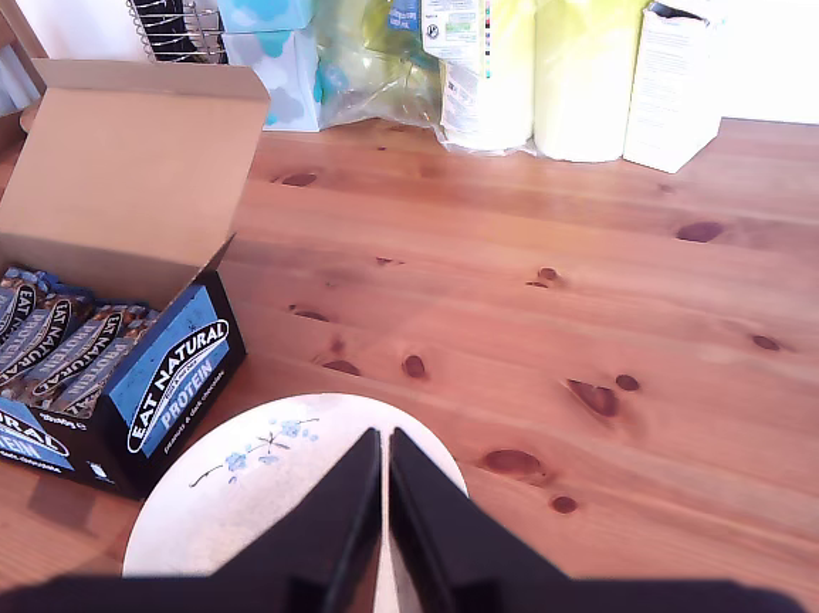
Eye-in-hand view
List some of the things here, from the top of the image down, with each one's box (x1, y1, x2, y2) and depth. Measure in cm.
blue tissue box: [223, 28, 322, 132]; 75.2 cm
protein bar: [21, 304, 148, 406]; 49.2 cm
protein bar: [50, 316, 156, 417]; 44.3 cm

